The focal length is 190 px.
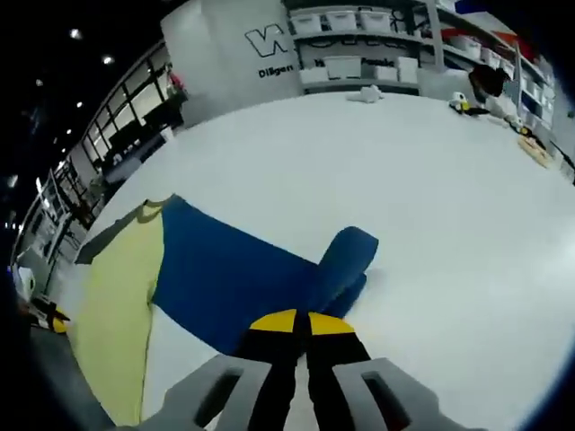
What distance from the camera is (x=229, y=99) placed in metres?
2.00

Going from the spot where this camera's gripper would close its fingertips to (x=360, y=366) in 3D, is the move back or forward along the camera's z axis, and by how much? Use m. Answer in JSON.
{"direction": "back", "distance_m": 0.076}

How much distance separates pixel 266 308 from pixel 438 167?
331 mm

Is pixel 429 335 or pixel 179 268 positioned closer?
pixel 429 335

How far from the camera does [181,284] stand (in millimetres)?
186

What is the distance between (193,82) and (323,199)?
2.78 metres

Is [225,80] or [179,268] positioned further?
[225,80]

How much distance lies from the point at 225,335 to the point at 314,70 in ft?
6.87

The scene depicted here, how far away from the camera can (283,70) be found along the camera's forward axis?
6.048 ft

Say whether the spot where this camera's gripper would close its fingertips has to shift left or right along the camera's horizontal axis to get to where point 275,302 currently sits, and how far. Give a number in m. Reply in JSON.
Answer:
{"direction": "left", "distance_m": 0.031}

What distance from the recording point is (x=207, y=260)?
0.20 metres

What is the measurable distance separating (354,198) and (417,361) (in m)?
0.20

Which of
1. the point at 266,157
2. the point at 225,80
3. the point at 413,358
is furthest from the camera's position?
the point at 225,80

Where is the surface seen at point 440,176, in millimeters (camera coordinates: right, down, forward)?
(226, -77, 233)

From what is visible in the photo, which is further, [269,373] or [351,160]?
[351,160]

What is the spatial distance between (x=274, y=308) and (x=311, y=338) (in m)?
0.09

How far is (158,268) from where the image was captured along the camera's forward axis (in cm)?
20.7

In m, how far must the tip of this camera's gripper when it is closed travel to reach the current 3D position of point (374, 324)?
0.06

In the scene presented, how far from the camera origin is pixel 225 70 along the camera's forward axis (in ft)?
5.57

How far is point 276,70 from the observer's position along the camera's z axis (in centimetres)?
184.6

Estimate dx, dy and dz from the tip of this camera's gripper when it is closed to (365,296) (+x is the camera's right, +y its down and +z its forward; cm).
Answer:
(4.7, 0.7, 2.3)

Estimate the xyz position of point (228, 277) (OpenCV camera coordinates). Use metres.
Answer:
(-0.073, 0.056, 0.185)

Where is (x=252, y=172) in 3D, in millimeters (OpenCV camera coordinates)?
(-83, -94, 328)

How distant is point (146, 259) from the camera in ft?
0.75

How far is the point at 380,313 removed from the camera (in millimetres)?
137

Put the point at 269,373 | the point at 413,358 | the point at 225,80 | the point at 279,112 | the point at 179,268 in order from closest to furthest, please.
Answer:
the point at 269,373, the point at 413,358, the point at 179,268, the point at 279,112, the point at 225,80

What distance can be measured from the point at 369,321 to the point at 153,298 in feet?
0.80
